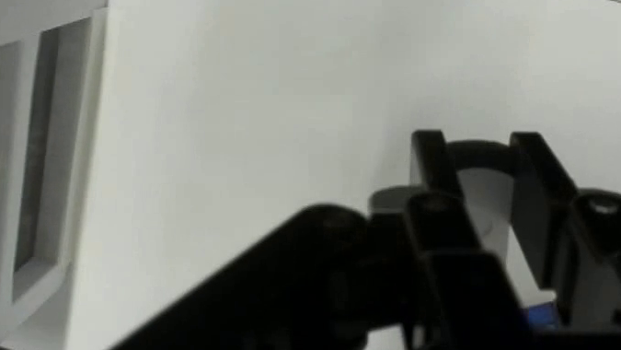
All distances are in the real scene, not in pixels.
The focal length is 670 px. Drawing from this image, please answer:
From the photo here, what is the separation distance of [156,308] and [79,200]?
76mm

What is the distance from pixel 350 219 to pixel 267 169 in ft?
0.757

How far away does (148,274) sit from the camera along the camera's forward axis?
1.285ft

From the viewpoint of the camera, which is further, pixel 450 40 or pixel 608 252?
pixel 450 40

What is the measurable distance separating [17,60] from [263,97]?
4.30 inches

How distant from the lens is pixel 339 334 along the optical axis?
12.3 cm

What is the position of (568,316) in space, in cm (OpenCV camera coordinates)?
(5.0, 2.7, 12.9)

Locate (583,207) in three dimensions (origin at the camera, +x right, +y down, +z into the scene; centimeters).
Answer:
(5.1, 0.6, 12.5)

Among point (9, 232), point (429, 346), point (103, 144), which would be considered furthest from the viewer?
point (103, 144)

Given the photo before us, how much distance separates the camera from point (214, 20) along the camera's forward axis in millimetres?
325

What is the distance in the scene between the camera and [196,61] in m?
0.335

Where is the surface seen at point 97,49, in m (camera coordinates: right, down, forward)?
(-0.105, -0.063, 0.340)

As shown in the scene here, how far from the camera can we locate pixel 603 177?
30.9 centimetres

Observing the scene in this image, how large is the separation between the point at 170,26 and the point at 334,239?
243 millimetres

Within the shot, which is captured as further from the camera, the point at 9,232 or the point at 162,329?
the point at 9,232

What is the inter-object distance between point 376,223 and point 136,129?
0.252 metres

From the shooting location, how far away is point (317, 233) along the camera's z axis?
0.382 feet

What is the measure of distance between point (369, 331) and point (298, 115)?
216mm

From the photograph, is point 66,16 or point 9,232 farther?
point 9,232

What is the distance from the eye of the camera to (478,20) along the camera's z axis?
0.974 feet

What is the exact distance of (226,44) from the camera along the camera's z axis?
12.92 inches

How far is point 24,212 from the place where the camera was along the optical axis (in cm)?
36.8

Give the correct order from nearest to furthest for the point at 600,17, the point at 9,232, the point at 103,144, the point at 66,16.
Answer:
the point at 600,17 < the point at 66,16 < the point at 9,232 < the point at 103,144
